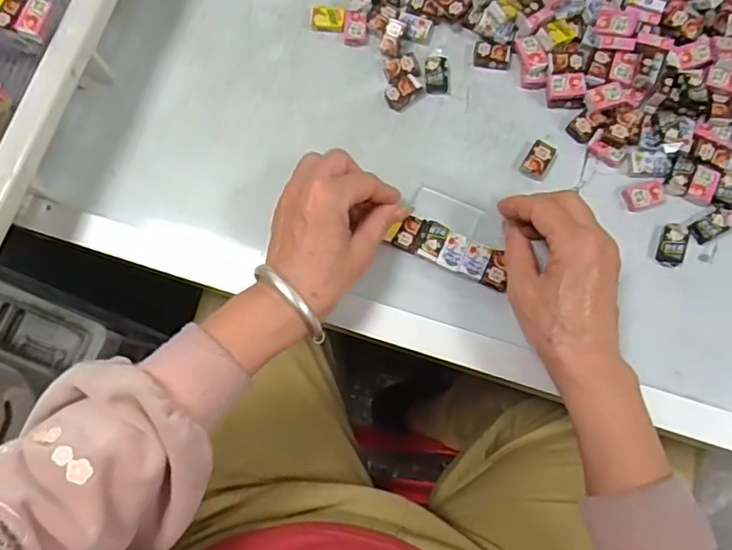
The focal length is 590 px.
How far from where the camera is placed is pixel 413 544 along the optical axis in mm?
407

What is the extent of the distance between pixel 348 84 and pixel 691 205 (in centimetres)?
26.5

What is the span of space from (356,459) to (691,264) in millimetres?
310

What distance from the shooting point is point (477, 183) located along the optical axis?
430 mm

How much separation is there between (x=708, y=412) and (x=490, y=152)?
235 mm

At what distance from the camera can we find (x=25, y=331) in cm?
64.4

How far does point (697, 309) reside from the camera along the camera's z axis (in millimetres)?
409

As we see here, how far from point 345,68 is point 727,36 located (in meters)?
0.276

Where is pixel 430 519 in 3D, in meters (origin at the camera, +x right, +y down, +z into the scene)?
(0.049, 0.184, 0.442)

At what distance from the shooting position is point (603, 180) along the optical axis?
16.88 inches

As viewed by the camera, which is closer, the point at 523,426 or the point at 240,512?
the point at 240,512

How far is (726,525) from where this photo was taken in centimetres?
46.8

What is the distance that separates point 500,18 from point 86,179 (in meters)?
0.331

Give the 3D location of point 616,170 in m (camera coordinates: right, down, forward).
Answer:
(0.183, -0.077, 0.429)

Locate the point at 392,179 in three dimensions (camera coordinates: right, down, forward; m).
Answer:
(0.019, -0.070, 0.432)

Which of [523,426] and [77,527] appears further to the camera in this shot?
[523,426]

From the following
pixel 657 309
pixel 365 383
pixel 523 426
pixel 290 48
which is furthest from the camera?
pixel 365 383

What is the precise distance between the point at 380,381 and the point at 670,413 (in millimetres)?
638

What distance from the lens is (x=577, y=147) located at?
432 millimetres

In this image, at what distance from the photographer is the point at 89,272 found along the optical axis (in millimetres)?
965

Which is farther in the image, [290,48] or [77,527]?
[290,48]

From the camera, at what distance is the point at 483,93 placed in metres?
0.445

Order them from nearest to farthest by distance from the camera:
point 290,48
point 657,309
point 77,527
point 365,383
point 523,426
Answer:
1. point 77,527
2. point 657,309
3. point 290,48
4. point 523,426
5. point 365,383
